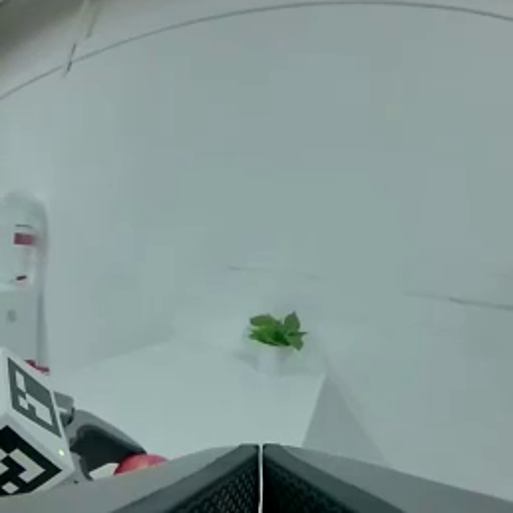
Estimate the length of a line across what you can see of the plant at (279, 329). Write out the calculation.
Real span ≈ 16.5 cm
Edges: (252, 326), (305, 332)
Apparent span = √((305 - 252)² + (332 - 326)²) = 53 px
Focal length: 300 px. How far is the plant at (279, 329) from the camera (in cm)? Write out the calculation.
Depth = focal length · real span / apparent span = 300 · 16.5 / 53 = 93.4 cm
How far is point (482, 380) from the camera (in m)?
0.822
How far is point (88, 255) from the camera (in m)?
1.222
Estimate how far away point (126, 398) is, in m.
0.618
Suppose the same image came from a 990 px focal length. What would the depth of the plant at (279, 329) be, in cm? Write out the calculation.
Depth = focal length · real span / apparent span = 990 · 16.5 / 53 = 308.2 cm
